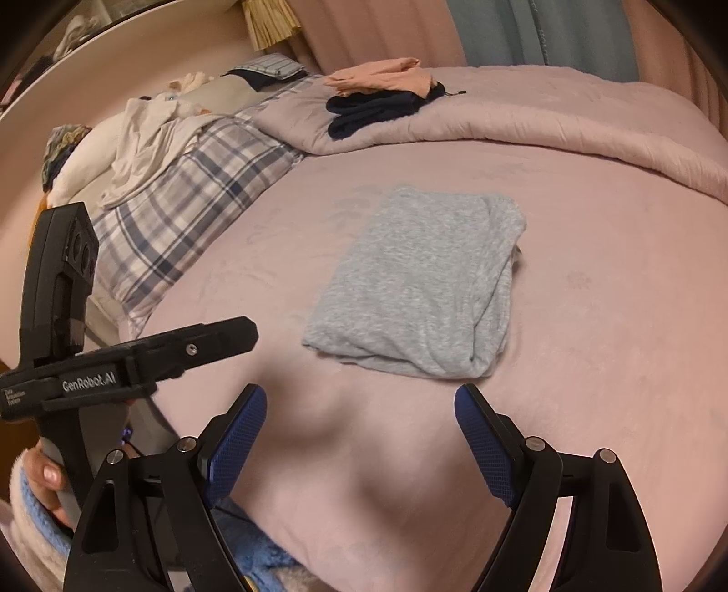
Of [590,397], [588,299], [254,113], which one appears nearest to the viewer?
[590,397]

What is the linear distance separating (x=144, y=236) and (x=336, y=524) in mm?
723

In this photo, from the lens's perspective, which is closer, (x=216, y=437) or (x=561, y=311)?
(x=216, y=437)

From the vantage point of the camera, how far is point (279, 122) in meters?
0.728

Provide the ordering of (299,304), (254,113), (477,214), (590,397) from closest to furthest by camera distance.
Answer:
(590,397) < (477,214) < (299,304) < (254,113)

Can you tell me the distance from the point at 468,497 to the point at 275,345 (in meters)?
0.284

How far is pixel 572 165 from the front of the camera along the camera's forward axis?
0.374m

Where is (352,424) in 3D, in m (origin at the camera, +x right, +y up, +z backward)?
(-0.007, -0.105, -0.252)

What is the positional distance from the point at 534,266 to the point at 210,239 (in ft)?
2.352

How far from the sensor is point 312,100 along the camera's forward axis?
2.463 feet

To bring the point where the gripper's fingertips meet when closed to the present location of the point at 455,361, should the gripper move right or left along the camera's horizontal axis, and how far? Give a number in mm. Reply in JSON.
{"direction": "right", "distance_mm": 75}

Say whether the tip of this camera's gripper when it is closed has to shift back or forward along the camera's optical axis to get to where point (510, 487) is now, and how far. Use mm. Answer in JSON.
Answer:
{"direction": "back", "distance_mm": 66}

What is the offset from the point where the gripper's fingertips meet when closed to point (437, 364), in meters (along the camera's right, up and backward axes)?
(0.062, -0.007, -0.098)

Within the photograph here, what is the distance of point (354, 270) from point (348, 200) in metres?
0.297

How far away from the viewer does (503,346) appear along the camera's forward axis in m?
0.216

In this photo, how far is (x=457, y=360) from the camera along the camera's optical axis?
215 millimetres

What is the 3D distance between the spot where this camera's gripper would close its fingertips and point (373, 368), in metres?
0.151

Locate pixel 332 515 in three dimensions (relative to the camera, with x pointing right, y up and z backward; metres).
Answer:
(-0.025, -0.180, -0.205)

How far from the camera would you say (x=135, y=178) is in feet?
1.767

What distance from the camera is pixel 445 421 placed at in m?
0.222

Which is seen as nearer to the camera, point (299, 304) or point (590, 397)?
point (590, 397)

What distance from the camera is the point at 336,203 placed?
53.9 cm

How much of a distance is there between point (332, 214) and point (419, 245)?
0.932ft

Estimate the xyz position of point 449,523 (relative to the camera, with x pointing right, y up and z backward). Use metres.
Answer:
(0.070, -0.164, -0.169)

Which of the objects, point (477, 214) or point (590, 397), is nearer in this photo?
point (590, 397)

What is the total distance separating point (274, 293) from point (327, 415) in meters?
0.231

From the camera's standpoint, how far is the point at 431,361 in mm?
229
